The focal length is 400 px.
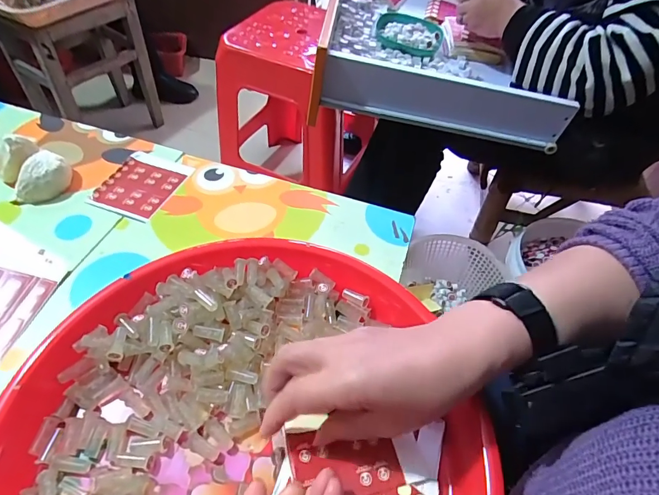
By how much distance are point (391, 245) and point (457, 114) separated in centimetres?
32.3

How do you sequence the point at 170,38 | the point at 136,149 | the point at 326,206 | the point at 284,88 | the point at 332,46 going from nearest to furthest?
the point at 326,206
the point at 136,149
the point at 332,46
the point at 284,88
the point at 170,38

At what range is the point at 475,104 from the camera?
2.026ft

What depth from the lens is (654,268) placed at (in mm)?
270

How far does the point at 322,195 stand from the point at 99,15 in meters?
1.20

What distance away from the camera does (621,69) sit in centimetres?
56.2

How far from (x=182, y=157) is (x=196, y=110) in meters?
1.19

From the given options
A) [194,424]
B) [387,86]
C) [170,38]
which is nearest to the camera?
[194,424]

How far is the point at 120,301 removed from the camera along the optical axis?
13.16 inches

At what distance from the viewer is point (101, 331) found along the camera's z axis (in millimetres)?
321

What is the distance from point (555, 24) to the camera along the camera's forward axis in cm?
60.9

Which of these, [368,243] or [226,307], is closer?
[226,307]

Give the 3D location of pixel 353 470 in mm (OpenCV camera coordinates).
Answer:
(17, 154, 279)

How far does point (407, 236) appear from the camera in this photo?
0.43 m

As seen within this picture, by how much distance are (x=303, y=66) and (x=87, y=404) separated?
0.72m

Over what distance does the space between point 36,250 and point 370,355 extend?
0.35m

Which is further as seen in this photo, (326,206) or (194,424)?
(326,206)

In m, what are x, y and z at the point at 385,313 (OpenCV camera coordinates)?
(0.049, 0.058, 0.354)

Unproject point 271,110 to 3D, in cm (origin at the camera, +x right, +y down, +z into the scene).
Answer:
(-17.5, -41.5, 121.6)

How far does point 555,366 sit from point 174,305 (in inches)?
11.23

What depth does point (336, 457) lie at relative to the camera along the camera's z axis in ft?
0.93

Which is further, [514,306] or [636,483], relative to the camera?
[514,306]

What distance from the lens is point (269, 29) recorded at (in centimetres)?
93.2
